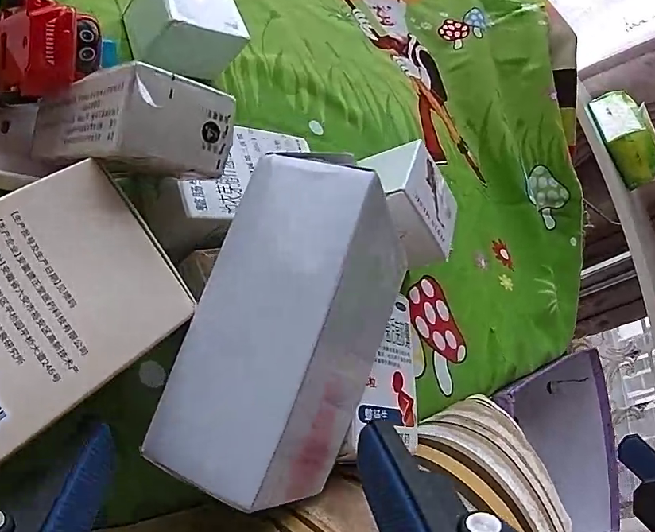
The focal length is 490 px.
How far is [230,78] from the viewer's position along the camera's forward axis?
0.242m

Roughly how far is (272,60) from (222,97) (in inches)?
6.51

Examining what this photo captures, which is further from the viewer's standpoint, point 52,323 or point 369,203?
point 369,203

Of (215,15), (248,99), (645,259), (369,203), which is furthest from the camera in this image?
(645,259)

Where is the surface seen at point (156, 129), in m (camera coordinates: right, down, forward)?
(-0.041, -0.034, 0.113)

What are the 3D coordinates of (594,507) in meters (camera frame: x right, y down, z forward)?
(0.357, 0.291, 0.502)

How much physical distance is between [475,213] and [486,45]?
0.201m

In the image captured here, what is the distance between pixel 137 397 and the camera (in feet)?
0.495

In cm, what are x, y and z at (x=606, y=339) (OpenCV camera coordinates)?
(106.5, 25.2, 162.1)

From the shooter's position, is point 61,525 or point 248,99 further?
point 248,99

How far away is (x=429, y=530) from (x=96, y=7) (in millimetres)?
250

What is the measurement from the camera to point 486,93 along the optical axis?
45.2cm

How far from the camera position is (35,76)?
0.119 m

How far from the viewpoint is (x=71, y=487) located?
3.08 inches

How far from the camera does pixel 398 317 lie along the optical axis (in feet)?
0.663

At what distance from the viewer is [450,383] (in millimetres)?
285

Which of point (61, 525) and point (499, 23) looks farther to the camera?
point (499, 23)

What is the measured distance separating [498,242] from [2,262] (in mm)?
386

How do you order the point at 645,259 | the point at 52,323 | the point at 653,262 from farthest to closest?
the point at 653,262
the point at 645,259
the point at 52,323

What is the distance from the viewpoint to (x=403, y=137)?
0.352 meters

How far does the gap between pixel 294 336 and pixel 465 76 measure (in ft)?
1.428

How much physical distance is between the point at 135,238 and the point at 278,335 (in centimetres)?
4.3

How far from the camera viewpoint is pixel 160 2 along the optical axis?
0.601ft
